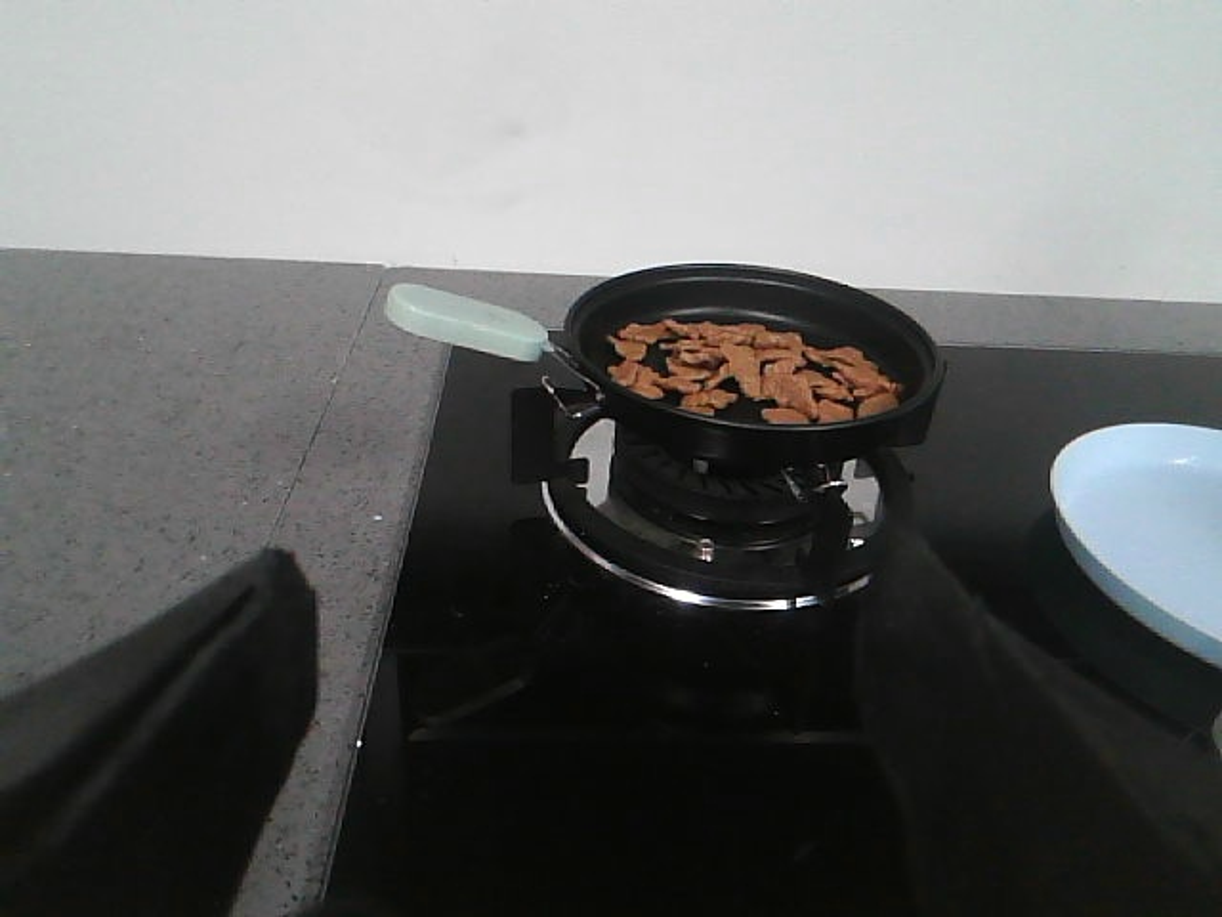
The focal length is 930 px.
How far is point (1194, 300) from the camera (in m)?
0.72
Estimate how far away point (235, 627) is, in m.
0.09
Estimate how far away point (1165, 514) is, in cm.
45.3
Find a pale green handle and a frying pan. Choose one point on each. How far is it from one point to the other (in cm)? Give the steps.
Pale green handle: at (443, 316), depth ≈ 35.3 cm
Frying pan: at (833, 314), depth ≈ 46.8 cm
Offset across the image ≈ 17.4 cm
Depth offset = 46.8 - 35.3 = 11.5 cm
Straight-line distance = √(offset across the image² + depth offset²) = √(17.4² + 11.5²) = 20.9 cm
